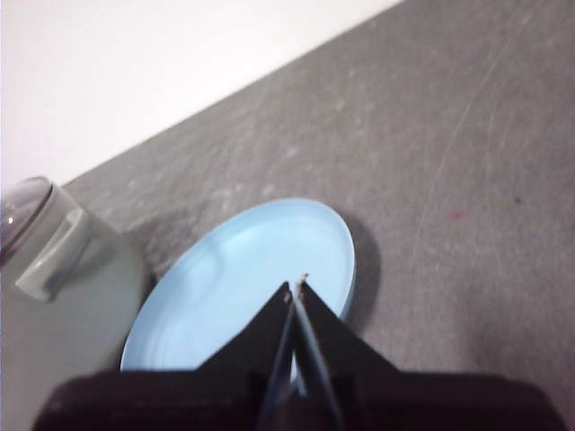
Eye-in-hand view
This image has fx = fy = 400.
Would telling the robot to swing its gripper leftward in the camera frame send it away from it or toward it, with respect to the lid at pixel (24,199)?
toward it
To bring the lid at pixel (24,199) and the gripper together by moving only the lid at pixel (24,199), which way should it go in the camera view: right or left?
right
